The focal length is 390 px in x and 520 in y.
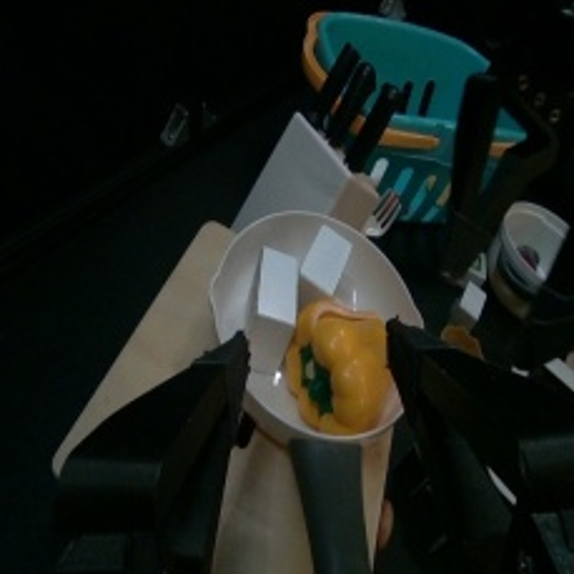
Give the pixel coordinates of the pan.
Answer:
(239, 284)

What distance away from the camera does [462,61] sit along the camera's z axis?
523mm

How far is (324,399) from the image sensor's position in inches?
8.57

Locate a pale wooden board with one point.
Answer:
(164, 359)

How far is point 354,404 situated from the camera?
0.203 metres

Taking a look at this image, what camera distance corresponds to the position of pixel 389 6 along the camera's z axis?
2.514ft

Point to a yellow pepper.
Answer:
(342, 367)
